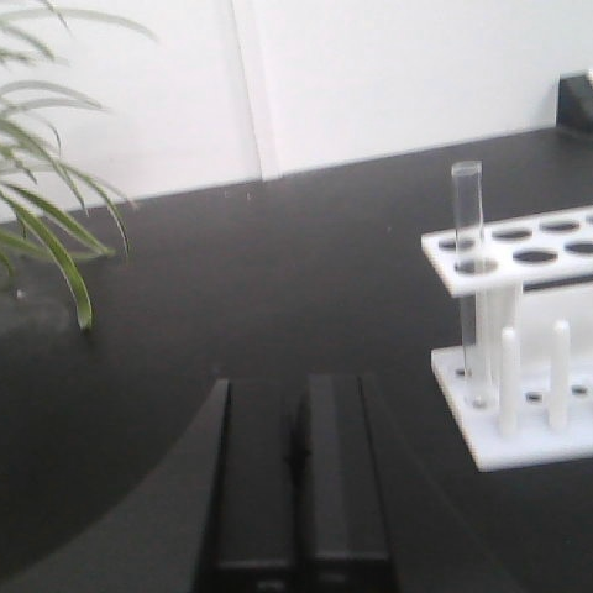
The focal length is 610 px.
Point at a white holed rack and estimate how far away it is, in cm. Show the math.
Position in the image: (586, 293)
Edges: (556, 212), (591, 455)
Size in the image = sqrt((591 - 556)^2 + (455 - 212)^2) = 246 px
Physical size: about 14.4 cm
Depth = focal length * physical size / size in the image = 610 * 14.4 / 246 = 35.7 cm
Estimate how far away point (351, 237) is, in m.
0.640
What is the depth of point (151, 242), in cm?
71.4
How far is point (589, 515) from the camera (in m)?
0.294
